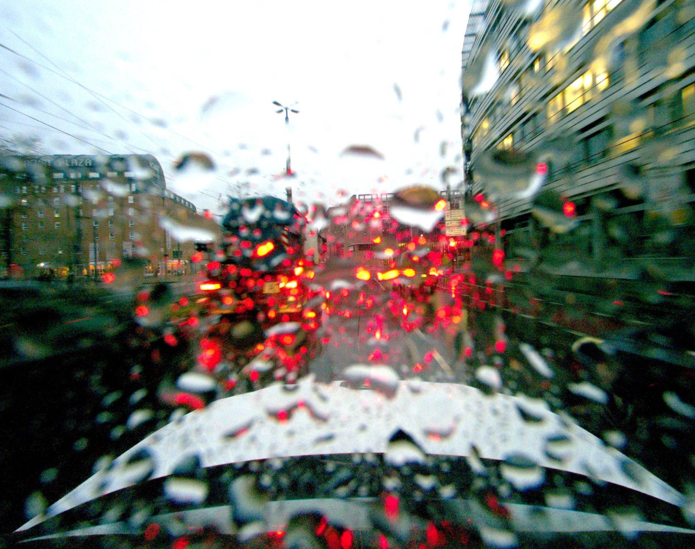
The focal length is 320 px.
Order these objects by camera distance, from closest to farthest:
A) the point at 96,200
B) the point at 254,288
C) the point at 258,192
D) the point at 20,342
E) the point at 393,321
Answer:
the point at 20,342, the point at 254,288, the point at 258,192, the point at 393,321, the point at 96,200

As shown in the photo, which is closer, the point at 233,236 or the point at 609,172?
the point at 233,236

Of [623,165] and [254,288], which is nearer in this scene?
[254,288]

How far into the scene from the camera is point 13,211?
35.0 m

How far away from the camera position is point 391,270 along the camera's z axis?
1458 centimetres

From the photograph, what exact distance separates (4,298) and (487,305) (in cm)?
3561

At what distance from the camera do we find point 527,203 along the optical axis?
2103cm

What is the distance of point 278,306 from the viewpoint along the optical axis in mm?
8451

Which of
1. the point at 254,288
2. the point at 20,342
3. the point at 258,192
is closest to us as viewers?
the point at 20,342

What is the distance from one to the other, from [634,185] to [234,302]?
13411 millimetres

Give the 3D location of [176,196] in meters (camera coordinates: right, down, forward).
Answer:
(-8.85, -3.99, 16.69)

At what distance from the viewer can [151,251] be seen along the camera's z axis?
75501 millimetres

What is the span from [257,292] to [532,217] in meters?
20.5

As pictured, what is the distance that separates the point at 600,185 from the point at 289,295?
452 inches

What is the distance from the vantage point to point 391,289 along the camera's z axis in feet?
47.6

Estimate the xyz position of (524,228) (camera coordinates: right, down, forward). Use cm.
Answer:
(1357, -350, 2369)

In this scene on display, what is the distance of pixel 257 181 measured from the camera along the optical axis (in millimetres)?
9096

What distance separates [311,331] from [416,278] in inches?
285

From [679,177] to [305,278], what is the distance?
12542 mm

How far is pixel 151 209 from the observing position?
7506cm

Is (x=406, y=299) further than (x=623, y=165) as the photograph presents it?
Yes

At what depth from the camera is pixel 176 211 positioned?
55.0 feet

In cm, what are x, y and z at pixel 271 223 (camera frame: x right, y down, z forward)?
(-215, -144, 904)
